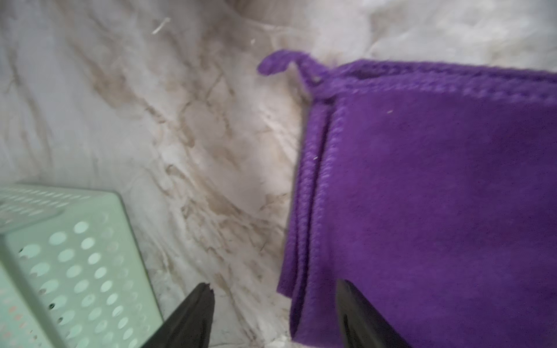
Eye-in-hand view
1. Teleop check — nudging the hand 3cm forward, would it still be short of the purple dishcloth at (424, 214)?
nope
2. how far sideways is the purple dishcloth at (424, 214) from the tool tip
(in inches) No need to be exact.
right: 3in
